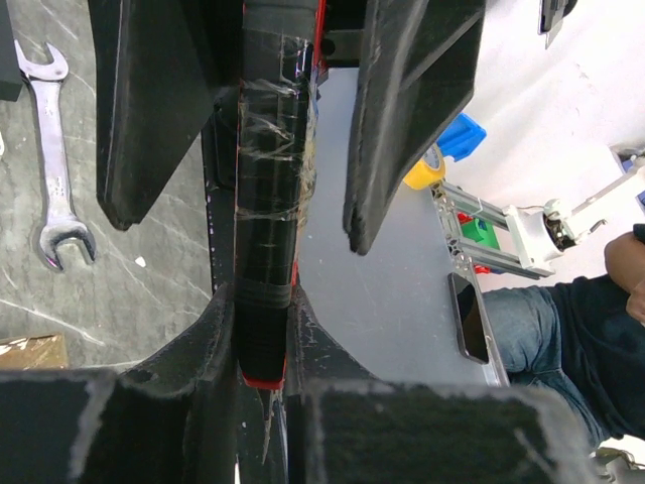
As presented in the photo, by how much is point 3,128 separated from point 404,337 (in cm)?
52.1

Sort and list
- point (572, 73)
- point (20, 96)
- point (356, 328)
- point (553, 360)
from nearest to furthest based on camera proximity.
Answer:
point (20, 96) < point (356, 328) < point (553, 360) < point (572, 73)

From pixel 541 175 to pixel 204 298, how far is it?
1.822 meters

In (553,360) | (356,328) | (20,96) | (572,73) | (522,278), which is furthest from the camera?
(572,73)

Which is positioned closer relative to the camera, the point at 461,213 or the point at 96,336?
the point at 96,336

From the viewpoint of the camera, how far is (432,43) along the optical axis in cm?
11.1

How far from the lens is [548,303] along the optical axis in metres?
1.075

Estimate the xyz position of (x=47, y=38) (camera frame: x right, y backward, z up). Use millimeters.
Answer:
(-265, -396, 196)

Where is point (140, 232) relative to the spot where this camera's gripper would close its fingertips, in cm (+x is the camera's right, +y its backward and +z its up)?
(-15.0, -24.2, 2.7)

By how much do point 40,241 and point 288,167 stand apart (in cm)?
30.1

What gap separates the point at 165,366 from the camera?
0.078 m

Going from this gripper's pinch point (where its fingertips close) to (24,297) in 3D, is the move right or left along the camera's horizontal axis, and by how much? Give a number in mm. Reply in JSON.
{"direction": "left", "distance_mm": 201}

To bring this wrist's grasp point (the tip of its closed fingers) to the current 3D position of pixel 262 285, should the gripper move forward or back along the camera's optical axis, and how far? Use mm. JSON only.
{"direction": "back", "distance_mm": 31}

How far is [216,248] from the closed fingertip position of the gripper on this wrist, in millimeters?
310

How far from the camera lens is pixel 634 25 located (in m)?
1.216

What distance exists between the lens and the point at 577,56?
1.278 m

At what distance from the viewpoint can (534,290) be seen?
3.599ft

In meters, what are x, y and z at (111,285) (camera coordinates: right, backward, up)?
(-0.178, -0.352, -0.037)

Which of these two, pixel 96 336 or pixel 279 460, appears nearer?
pixel 96 336

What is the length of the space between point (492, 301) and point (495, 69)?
657 mm

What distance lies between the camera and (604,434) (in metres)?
1.021

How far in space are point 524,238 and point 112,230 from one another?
90.6 centimetres

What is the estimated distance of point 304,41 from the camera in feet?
0.307

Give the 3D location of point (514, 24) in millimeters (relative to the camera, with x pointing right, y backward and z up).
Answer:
(466, -1100, 530)

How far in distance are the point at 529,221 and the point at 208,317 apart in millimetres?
1045

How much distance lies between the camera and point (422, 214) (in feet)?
2.632

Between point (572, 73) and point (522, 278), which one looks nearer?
point (522, 278)
